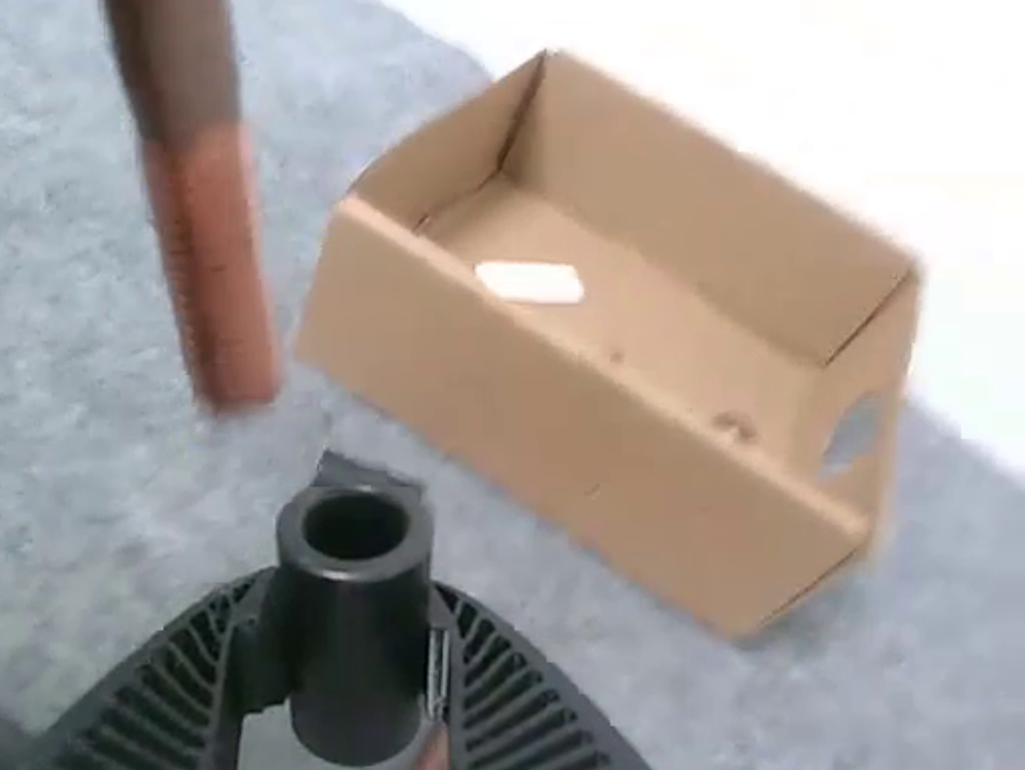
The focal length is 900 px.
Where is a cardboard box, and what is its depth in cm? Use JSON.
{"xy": [663, 413], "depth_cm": 26.4}
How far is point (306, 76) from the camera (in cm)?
44.8
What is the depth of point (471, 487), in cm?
31.4
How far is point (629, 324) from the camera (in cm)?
40.3
